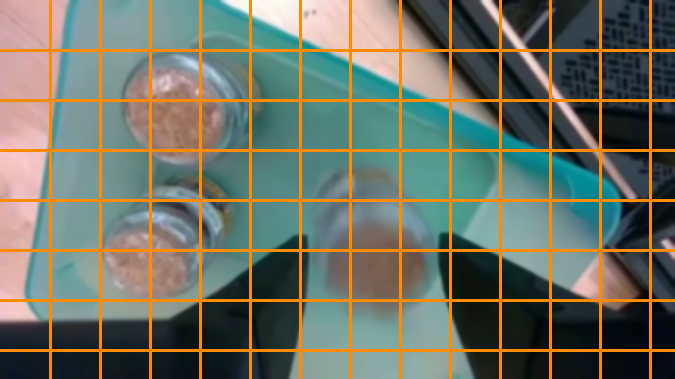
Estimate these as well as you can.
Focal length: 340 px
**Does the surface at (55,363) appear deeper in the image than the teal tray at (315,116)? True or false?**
False.

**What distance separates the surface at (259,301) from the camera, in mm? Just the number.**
64

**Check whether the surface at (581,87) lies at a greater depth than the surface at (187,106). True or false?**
True.

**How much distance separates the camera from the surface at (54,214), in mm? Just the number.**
174

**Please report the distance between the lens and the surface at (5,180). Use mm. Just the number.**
167

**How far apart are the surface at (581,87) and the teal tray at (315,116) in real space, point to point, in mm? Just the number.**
436

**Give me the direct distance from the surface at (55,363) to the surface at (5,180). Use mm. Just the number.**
188

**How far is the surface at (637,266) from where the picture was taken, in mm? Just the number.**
184

